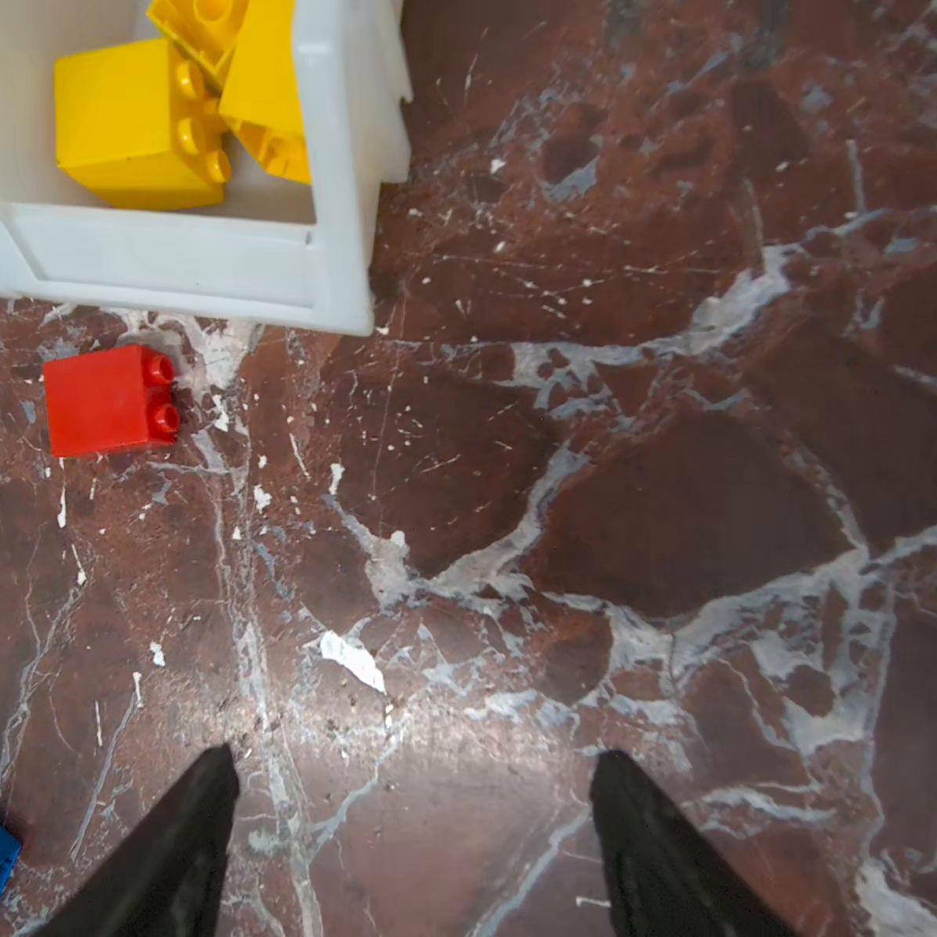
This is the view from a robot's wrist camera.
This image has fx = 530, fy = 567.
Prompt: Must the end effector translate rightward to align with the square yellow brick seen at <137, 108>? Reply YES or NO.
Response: NO

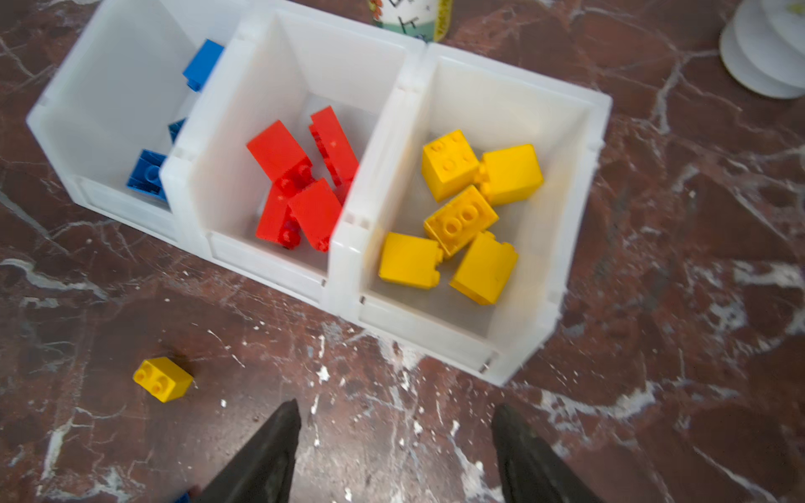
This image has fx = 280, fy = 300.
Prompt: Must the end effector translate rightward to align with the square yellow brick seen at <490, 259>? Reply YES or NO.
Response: YES

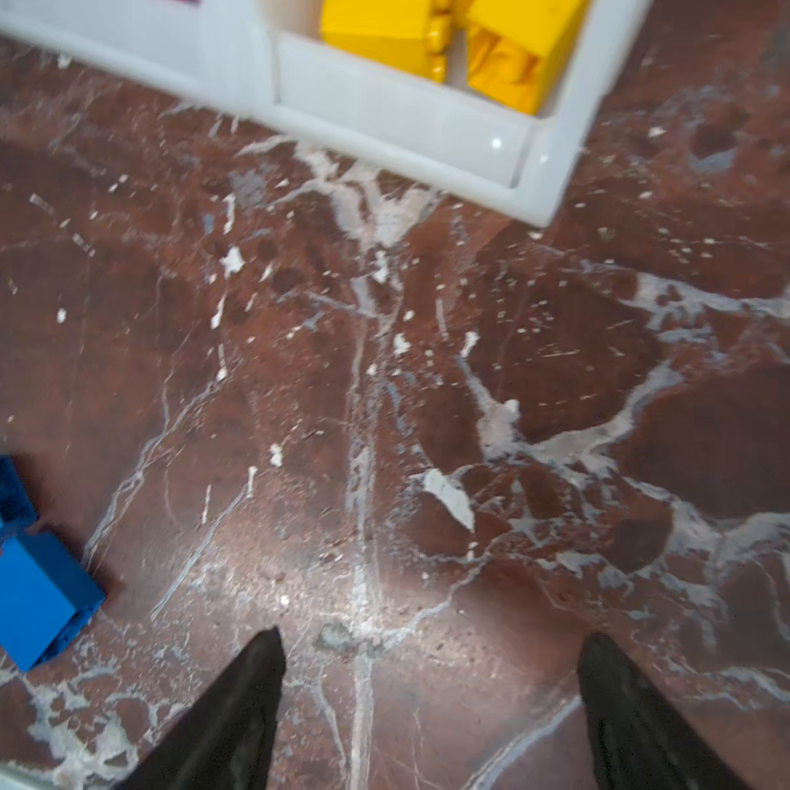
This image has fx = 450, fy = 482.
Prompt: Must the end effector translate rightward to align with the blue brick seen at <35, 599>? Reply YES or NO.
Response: NO

